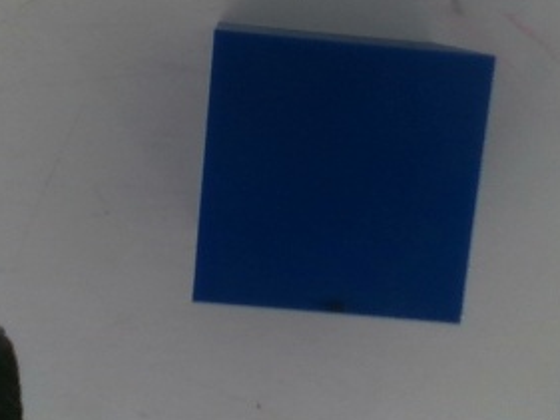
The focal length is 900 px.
### Grasp planning: width of the blue cube?
approximately 0.051m

### The blue cube — depth?
approximately 0.167m

